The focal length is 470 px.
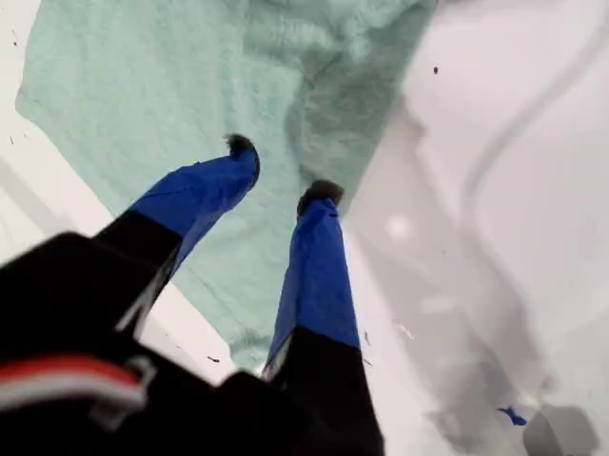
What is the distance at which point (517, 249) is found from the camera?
0.710 ft

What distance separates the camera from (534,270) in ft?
0.709

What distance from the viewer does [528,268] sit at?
217mm

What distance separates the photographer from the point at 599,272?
202 mm
